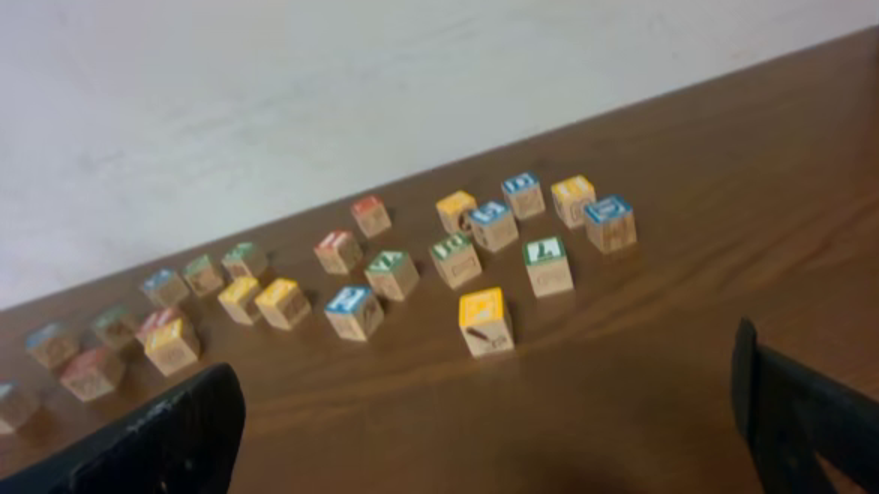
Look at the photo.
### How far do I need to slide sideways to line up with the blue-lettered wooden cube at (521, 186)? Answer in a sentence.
Seen from the wrist camera, the blue-lettered wooden cube at (521, 186) is offset from the fingertips by 4.1 cm to the right.

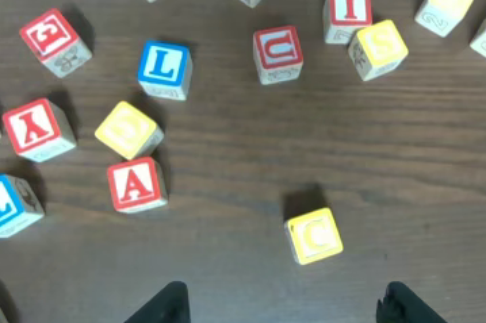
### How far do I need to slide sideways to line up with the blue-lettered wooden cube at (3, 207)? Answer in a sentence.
Seen from the wrist camera, the blue-lettered wooden cube at (3, 207) is offset from the fingertips by 17.4 cm to the left.

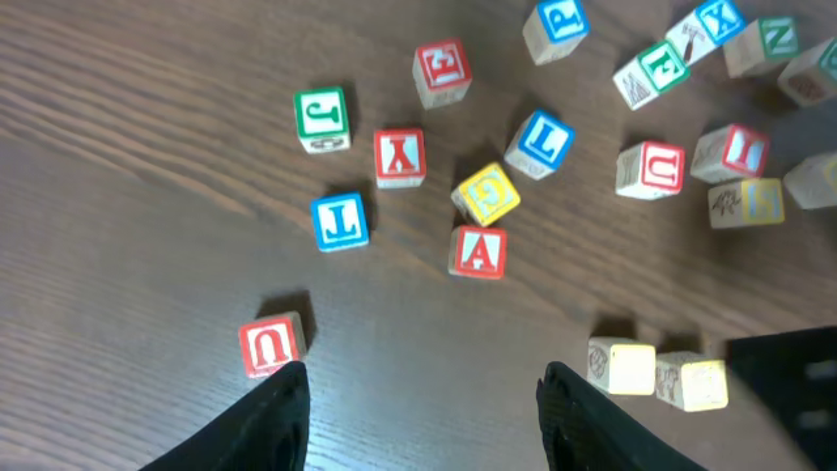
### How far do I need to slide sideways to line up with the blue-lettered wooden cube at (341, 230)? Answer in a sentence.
Seen from the wrist camera, the blue-lettered wooden cube at (341, 230) is offset from the fingertips by 4.7 cm to the left.

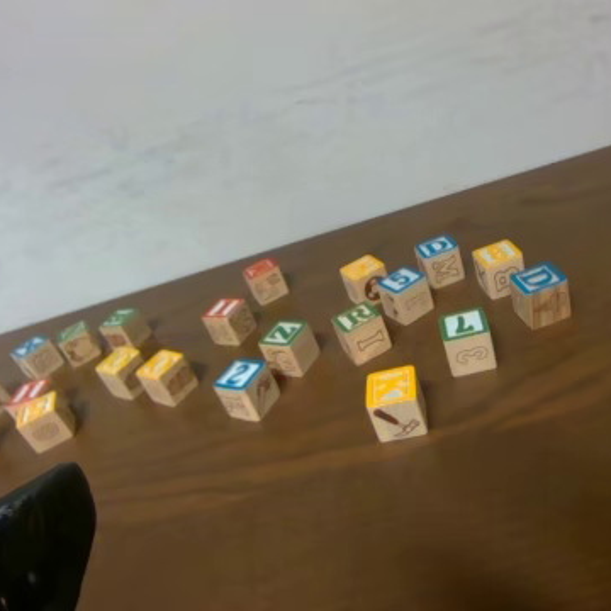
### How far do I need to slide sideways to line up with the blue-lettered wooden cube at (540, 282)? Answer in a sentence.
Seen from the wrist camera, the blue-lettered wooden cube at (540, 282) is offset from the fingertips by 12.2 cm to the right.

